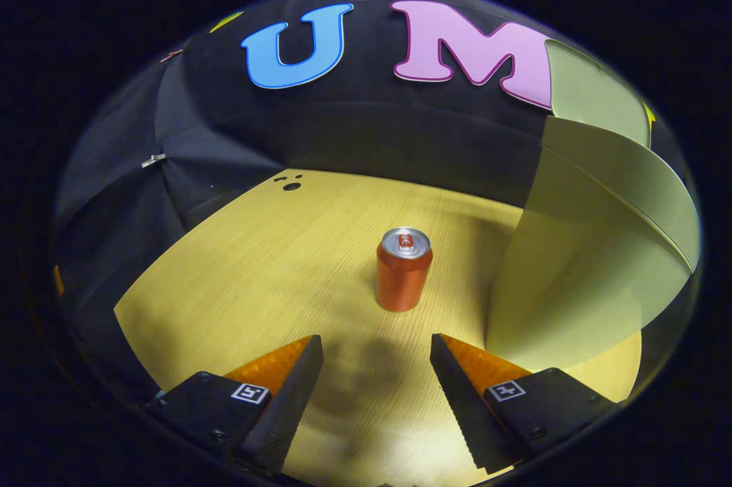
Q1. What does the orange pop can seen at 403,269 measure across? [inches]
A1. approximately 2.2 in

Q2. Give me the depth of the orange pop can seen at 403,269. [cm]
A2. approximately 22.8 cm

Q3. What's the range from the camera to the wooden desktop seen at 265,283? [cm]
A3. approximately 32.2 cm

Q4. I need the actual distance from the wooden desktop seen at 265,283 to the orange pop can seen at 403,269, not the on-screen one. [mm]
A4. approximately 231 mm

